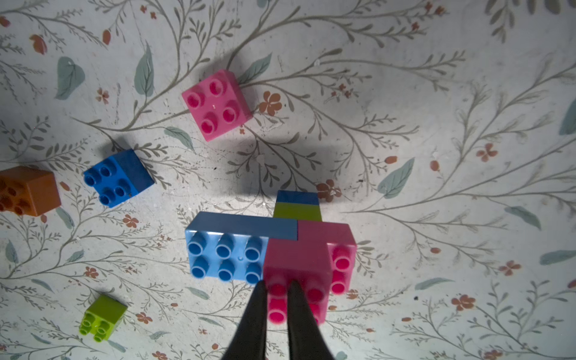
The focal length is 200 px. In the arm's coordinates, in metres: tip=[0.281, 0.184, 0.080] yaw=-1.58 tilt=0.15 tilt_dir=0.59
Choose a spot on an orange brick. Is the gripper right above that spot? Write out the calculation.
Orange brick: at (40, 194)
Spot straight below the gripper: (281, 291)
Offset right in the picture ~ -0.209 m
Offset up in the picture ~ 0.009 m
Picture right, in the arm's axes = (cos(yaw), sin(yaw)) = (cos(-1.58), sin(-1.58)) = (-0.009, -1.000)
Picture up, in the arm's axes = (-sin(yaw), cos(yaw)) = (1.000, -0.009)
Move = offset right * picture right + offset up * picture up = -0.209 * (-0.009, -1.000) + 0.009 * (1.000, -0.009) = (0.011, 0.209) m
Goal = tip + move = (0.281, 0.184) + (0.011, 0.209) = (0.292, 0.393) m
Distance to move = sqrt(0.011**2 + 0.209**2) = 0.209 m
Lined up (within 0.02 m)? 0.209 >= 0.02, so no
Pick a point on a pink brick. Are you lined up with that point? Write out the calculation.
Pink brick: at (214, 100)
Spot straight below the gripper: (281, 291)
Offset right in the picture ~ -0.047 m
Offset up in the picture ~ 0.079 m
Picture right, in the arm's axes = (cos(yaw), sin(yaw)) = (cos(-1.58), sin(-1.58)) = (-0.009, -1.000)
Picture up, in the arm's axes = (-sin(yaw), cos(yaw)) = (1.000, -0.009)
Move = offset right * picture right + offset up * picture up = -0.047 * (-0.009, -1.000) + 0.079 * (1.000, -0.009) = (0.079, 0.046) m
Goal = tip + move = (0.281, 0.184) + (0.079, 0.046) = (0.360, 0.230) m
Distance to move = sqrt(0.079**2 + 0.046**2) = 0.091 m
Lined up (within 0.02 m)? 0.091 >= 0.02, so no
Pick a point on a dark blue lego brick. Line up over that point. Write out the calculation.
Dark blue lego brick: at (118, 178)
Spot straight below the gripper: (281, 291)
Offset right in the picture ~ -0.126 m
Offset up in the picture ~ 0.028 m
Picture right, in the arm's axes = (cos(yaw), sin(yaw)) = (cos(-1.58), sin(-1.58)) = (-0.009, -1.000)
Picture up, in the arm's axes = (-sin(yaw), cos(yaw)) = (1.000, -0.009)
Move = offset right * picture right + offset up * picture up = -0.126 * (-0.009, -1.000) + 0.028 * (1.000, -0.009) = (0.029, 0.126) m
Goal = tip + move = (0.281, 0.184) + (0.029, 0.126) = (0.310, 0.310) m
Distance to move = sqrt(0.029**2 + 0.126**2) = 0.129 m
Lined up before the move (within 0.02 m)? 0.129 >= 0.02, so no
